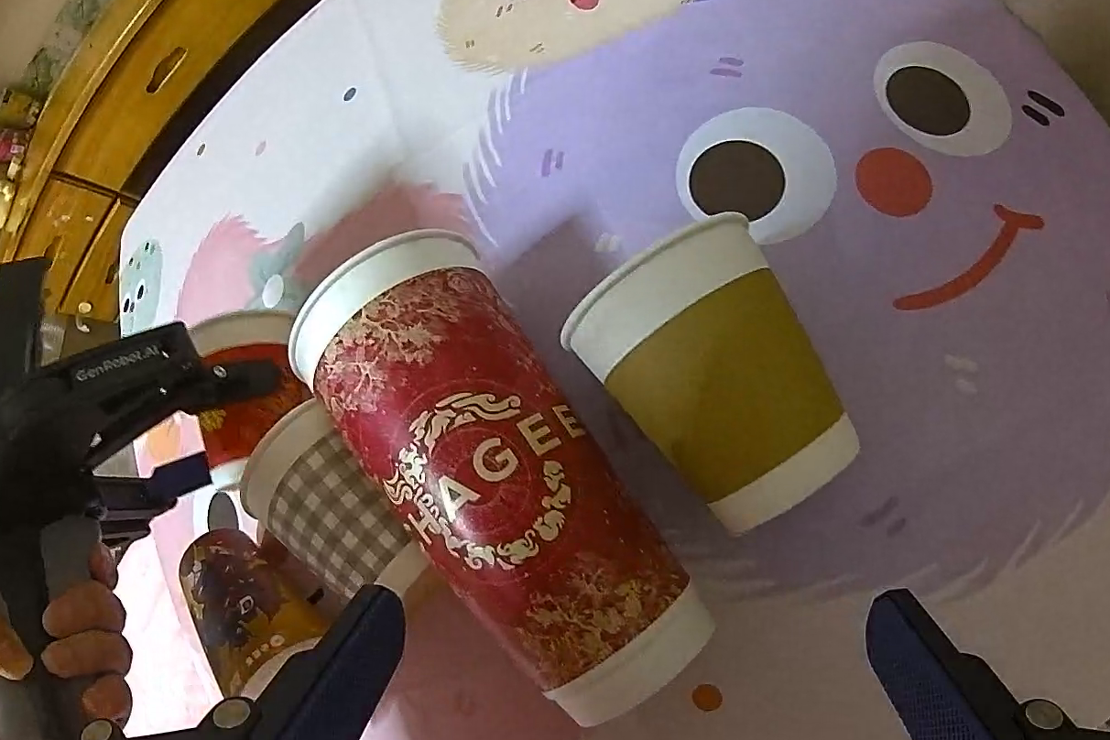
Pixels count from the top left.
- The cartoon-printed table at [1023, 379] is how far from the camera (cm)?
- Its depth is about 18.2 centimeters.
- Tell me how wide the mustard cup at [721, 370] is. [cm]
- Best guess: 5.8 centimeters.
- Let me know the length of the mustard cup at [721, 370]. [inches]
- Maybe 3.3 inches.
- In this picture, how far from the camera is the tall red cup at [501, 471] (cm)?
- It's about 15.8 centimeters away.
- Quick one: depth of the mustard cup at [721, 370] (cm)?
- It's roughly 15.1 centimeters from the lens.
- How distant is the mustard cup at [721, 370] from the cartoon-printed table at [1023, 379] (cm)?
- Around 13.7 centimeters.
